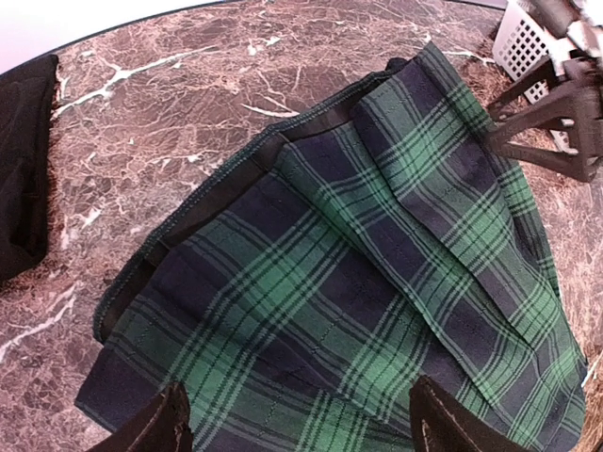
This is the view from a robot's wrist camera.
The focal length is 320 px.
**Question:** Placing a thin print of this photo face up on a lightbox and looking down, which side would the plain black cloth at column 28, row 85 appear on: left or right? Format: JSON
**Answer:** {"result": "left"}

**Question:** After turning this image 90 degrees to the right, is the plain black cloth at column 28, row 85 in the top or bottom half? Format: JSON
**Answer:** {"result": "top"}

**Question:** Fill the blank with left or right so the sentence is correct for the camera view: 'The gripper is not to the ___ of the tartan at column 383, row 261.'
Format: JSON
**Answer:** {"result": "right"}

